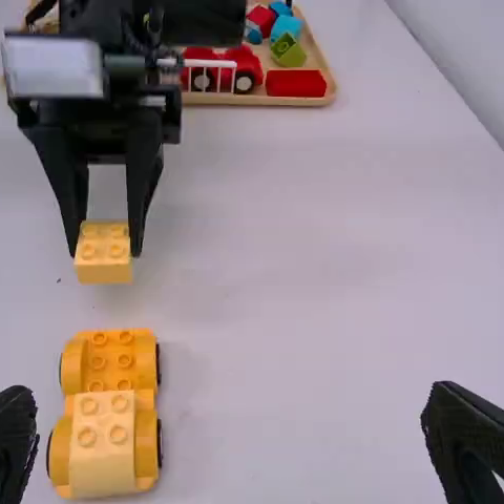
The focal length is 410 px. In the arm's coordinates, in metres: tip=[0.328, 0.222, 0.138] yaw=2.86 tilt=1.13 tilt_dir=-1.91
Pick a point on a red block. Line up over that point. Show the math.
Red block: at (297, 85)
Spot straight below the gripper: below the image
Gap right in the image ~ 0.092 m
Gap up in the image ~ 0.409 m
Image right, in the arm's axes = (cos(yaw), sin(yaw)) = (cos(2.86), sin(2.86)) = (-0.961, 0.278)
Image up, in the arm's axes = (-sin(yaw), cos(yaw)) = (-0.278, -0.961)
Move = gap right * image right + gap up * image up = 0.092 * (-0.961, 0.278) + 0.409 * (-0.278, -0.961) = (-0.202, -0.367) m
Target = tip + move = (0.328, 0.222) + (-0.202, -0.367) = (0.126, -0.145) m
Distance to move = sqrt((-0.202)**2 + (-0.367)**2) = 0.419 m
Lined up before the move (within 0.02 m)? 0.419 >= 0.02, so no
